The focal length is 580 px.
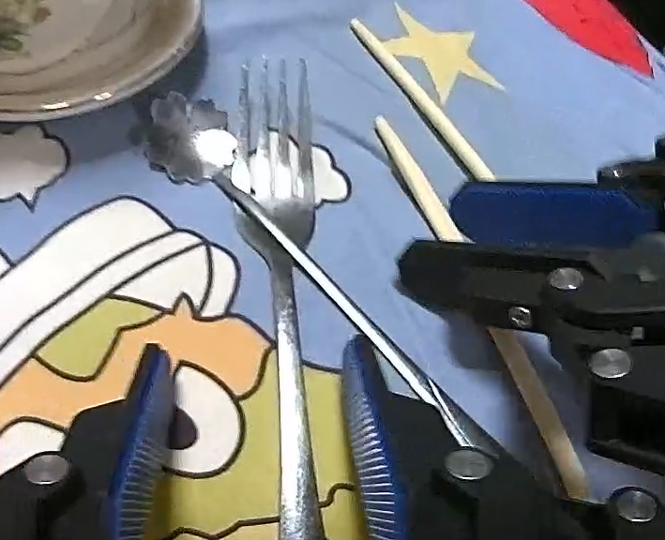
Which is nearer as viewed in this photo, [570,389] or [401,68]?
[570,389]

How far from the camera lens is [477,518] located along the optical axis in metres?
0.074

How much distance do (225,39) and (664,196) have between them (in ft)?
0.500

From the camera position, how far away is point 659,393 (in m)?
0.077

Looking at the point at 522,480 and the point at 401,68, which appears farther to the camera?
the point at 401,68

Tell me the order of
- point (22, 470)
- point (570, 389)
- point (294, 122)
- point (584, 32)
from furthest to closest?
1. point (584, 32)
2. point (294, 122)
3. point (570, 389)
4. point (22, 470)

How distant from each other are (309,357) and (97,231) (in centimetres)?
6.7

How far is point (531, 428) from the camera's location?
0.469 feet

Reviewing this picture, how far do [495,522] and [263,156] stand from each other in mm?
129

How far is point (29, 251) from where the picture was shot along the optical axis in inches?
5.57

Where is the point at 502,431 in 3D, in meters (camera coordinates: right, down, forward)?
(0.045, 0.042, 0.142)

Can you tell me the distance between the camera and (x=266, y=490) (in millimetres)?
125

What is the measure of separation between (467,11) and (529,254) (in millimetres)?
152

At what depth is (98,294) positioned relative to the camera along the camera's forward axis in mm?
140

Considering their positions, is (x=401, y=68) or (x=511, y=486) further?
(x=401, y=68)

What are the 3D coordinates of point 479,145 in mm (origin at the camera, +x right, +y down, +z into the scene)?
(51, -42, 191)

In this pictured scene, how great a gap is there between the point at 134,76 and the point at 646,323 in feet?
0.465

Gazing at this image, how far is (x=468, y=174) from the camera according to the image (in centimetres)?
18.3

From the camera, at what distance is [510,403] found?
0.479ft

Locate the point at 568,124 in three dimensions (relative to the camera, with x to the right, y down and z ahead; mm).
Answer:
(94, -54, 208)

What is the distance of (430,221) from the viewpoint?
0.542 feet

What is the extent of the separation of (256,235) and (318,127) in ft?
0.153

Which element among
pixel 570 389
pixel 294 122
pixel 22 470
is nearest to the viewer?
pixel 22 470
